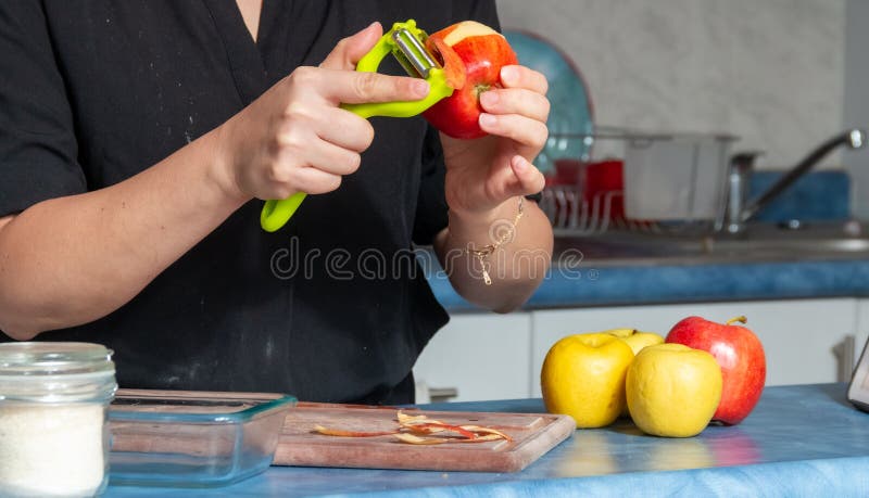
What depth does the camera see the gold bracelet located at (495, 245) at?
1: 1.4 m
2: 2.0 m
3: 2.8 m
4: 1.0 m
1: 1.4 m
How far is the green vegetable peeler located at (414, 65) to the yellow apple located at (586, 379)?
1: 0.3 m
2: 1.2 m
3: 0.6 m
1: 0.3 m
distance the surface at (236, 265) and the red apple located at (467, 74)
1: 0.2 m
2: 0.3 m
2: 0.3 m
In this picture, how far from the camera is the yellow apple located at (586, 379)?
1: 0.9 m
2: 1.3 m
2: 1.3 m
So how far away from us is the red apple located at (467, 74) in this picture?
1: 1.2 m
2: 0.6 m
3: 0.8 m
1: 1.2 m
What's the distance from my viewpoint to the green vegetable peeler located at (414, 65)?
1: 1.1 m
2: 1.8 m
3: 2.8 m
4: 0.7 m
1: 1.1 m
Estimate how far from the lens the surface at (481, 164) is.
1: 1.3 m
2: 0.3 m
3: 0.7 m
1: 1.3 m
